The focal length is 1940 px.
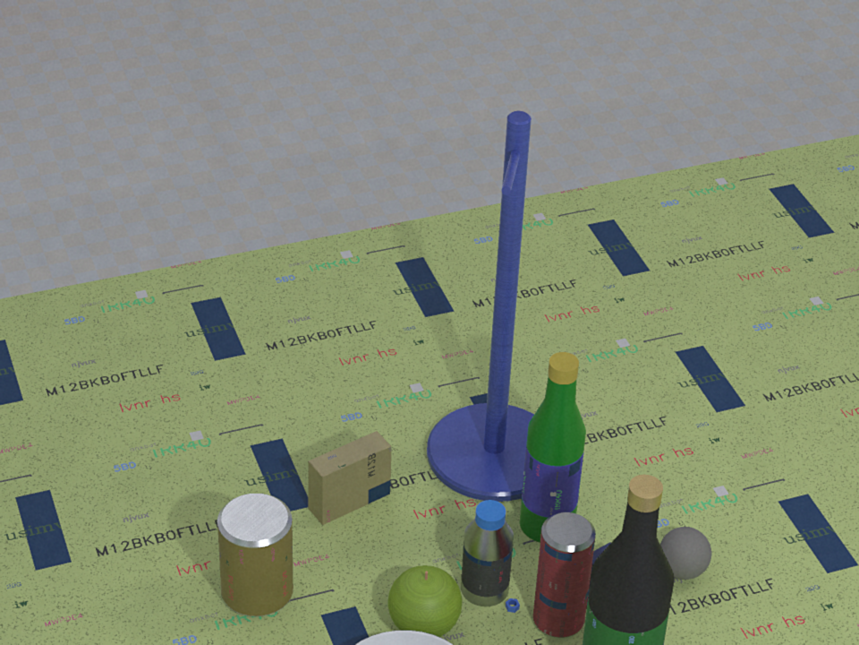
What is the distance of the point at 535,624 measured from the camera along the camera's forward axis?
197.3cm

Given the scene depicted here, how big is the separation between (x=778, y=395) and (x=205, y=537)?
690 millimetres

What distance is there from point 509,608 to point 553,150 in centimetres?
238.2

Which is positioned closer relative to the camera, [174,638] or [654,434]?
[174,638]

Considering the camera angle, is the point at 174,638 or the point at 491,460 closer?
the point at 174,638

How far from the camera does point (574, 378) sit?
194.2cm

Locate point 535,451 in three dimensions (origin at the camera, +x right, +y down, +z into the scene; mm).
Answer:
(109, 132, 1992)

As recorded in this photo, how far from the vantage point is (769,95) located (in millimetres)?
4462

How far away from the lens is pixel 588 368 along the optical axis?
7.497ft

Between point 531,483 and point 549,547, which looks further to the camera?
point 531,483

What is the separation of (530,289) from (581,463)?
0.425m

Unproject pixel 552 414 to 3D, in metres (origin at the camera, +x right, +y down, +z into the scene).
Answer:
(0.124, 0.093, 1.966)

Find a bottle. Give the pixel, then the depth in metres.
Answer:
[553, 450], 1.978 metres

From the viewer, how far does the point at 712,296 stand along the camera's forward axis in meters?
2.395

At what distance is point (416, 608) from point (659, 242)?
2.446 ft

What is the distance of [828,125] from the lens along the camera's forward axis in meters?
4.374

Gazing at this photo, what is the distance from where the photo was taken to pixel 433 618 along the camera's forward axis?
6.289 feet

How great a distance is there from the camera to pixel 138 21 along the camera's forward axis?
4613 mm
